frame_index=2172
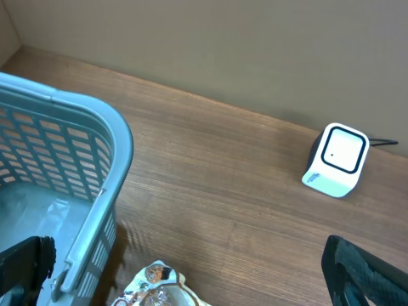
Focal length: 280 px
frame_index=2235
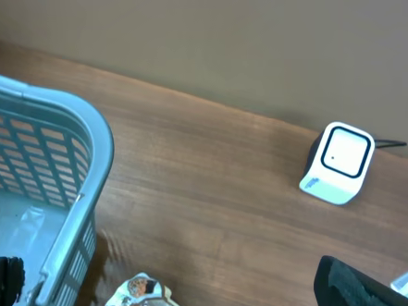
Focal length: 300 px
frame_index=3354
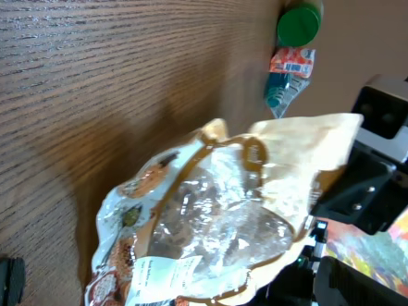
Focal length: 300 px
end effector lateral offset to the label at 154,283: 5 mm left
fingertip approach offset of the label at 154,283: 41 mm
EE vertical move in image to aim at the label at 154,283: down
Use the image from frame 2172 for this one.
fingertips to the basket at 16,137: 361 mm
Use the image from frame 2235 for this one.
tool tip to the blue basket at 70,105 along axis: 205 mm
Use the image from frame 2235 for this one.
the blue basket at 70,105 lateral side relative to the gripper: left
